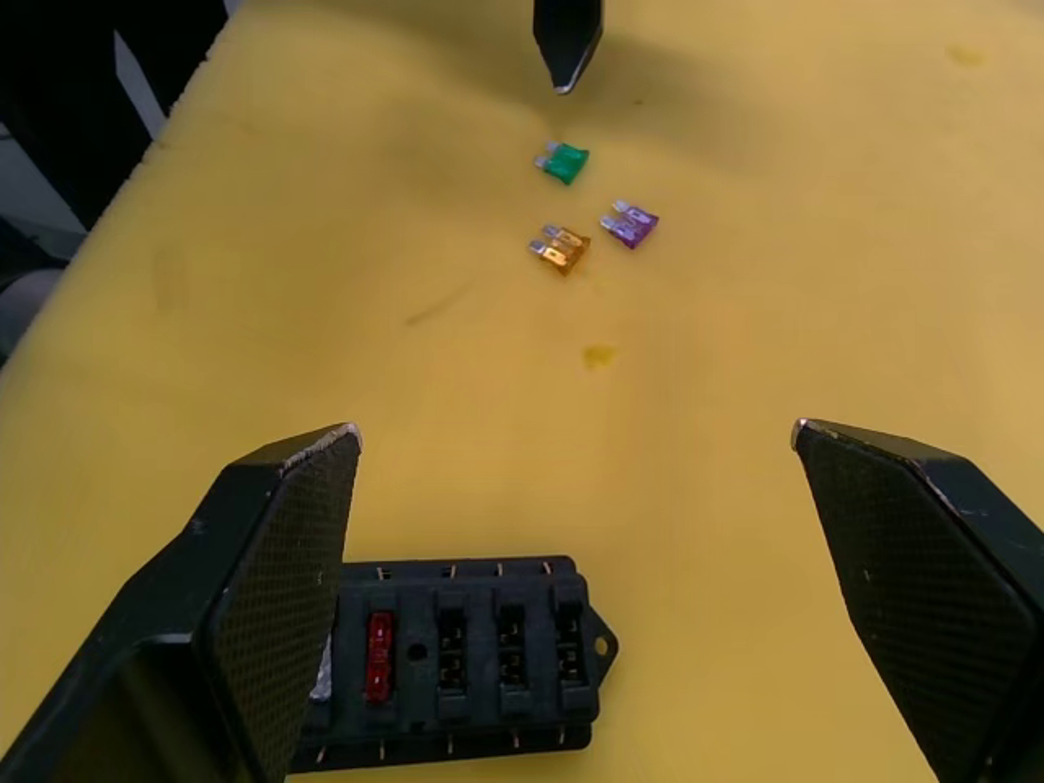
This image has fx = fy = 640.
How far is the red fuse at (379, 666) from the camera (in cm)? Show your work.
Actual size ≈ 2.0 cm
Edges: (378, 704), (381, 612)
Size in pixels = √((381 - 378)² + (704 - 612)²) = 92 px
Distance from the camera = focal length × actual size / size in pixels = 640 × 2.0 / 92 = 13.9 cm
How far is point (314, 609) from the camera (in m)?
0.082
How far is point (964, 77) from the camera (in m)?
0.328
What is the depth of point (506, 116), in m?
0.262
